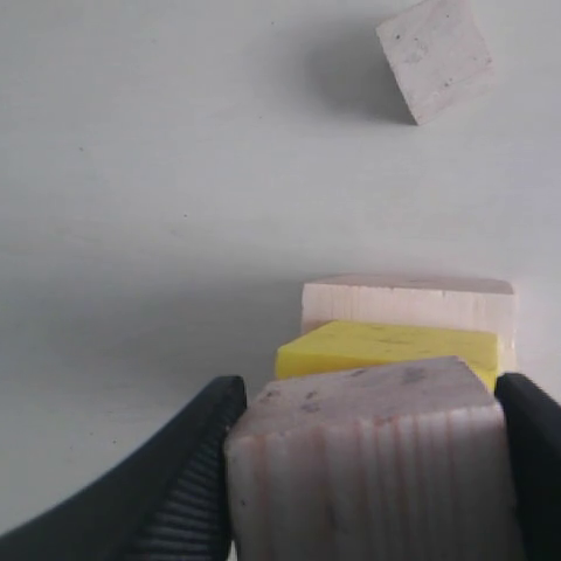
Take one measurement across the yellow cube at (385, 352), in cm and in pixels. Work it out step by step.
Actual size ≈ 6.2 cm
Endpoints: (279, 347), (497, 359)
Size in pixels = √((497 - 279)² + (359 - 347)²) = 218 px
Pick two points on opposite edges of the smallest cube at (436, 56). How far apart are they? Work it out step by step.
Actual size ≈ 3.9 cm
Endpoints: (395, 74), (482, 37)
Size in pixels = √((482 - 395)² + (74 - 37)²) = 95 px
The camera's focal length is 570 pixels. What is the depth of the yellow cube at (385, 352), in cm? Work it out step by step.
Depth = focal length · actual size / size in pixels = 570 · 6.2 / 218 = 16.2 cm
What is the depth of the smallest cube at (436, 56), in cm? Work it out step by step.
Depth = focal length · actual size / size in pixels = 570 · 3.9 / 95 = 23.4 cm
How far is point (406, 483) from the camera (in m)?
0.094
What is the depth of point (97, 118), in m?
0.331
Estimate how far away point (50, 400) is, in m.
0.342
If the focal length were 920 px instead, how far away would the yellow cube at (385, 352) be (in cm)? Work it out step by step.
Depth = focal length · actual size / size in pixels = 920 · 6.2 / 218 = 26.2 cm
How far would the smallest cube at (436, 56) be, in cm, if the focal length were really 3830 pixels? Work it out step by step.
Depth = focal length · actual size / size in pixels = 3830 · 3.9 / 95 = 157.2 cm
